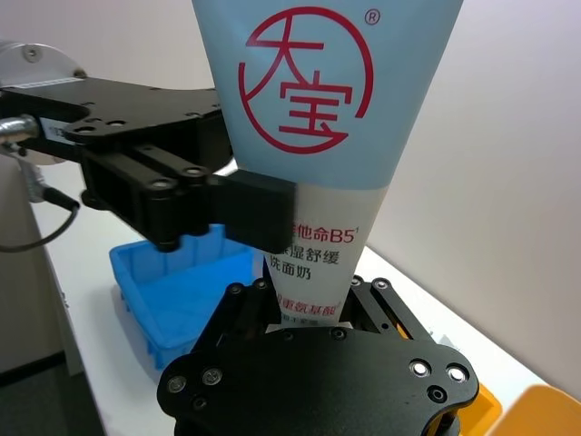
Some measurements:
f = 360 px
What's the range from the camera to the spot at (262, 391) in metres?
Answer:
0.102
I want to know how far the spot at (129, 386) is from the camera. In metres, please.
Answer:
0.379
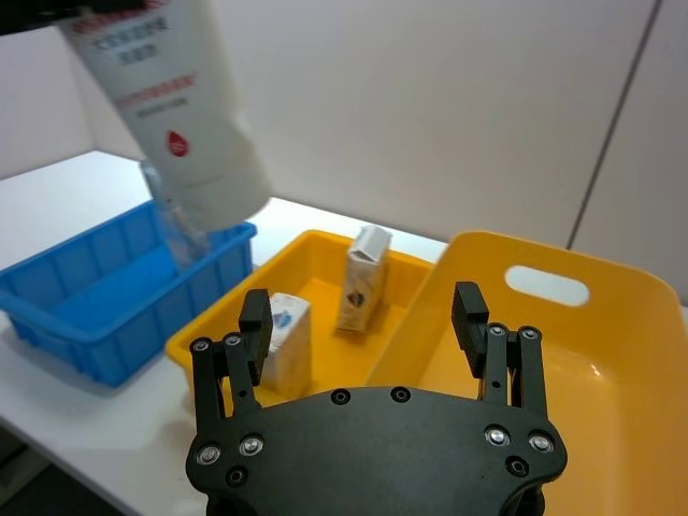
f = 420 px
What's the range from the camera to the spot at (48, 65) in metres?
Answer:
0.772
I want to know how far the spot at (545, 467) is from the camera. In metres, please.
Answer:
0.095
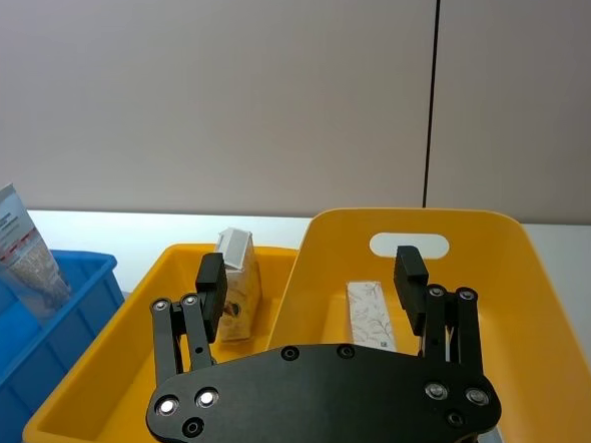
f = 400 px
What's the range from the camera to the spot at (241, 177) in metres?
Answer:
0.564
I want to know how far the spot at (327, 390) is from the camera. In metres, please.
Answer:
0.105
